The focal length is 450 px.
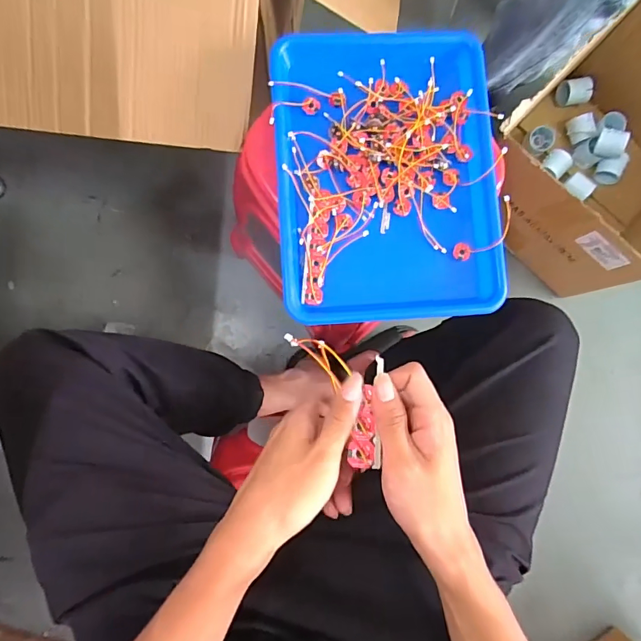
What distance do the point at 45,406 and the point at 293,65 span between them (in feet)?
1.56

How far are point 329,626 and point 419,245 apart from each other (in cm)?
39.4

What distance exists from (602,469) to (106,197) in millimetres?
1686

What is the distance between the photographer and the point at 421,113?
20.93 inches

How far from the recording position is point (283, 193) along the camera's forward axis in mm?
505

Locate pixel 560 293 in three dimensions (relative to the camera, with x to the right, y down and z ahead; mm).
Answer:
(503, -57, 939)

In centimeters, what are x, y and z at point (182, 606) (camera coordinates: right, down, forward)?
(-8.3, 17.2, 27.0)

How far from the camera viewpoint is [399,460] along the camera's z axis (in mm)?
288

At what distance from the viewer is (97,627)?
14.91 inches

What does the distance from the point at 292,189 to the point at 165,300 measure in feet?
1.87

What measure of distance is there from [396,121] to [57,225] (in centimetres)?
78.8

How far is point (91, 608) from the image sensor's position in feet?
1.26

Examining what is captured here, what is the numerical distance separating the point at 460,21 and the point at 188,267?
34.07 inches

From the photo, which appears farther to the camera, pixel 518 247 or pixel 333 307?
pixel 518 247

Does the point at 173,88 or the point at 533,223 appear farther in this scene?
the point at 533,223

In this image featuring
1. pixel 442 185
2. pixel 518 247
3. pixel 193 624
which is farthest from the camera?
pixel 518 247

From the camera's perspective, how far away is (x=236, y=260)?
97.7 cm

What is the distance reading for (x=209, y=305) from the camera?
98.1 cm

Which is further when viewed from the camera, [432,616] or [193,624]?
[432,616]

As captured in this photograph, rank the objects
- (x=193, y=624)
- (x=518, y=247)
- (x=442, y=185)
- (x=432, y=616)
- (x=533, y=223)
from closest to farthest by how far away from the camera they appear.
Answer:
(x=193, y=624), (x=432, y=616), (x=442, y=185), (x=533, y=223), (x=518, y=247)

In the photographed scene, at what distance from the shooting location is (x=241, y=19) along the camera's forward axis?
549 mm

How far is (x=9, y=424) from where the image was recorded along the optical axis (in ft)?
1.54

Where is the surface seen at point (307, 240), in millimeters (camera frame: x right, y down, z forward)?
(-14, -92, 516)
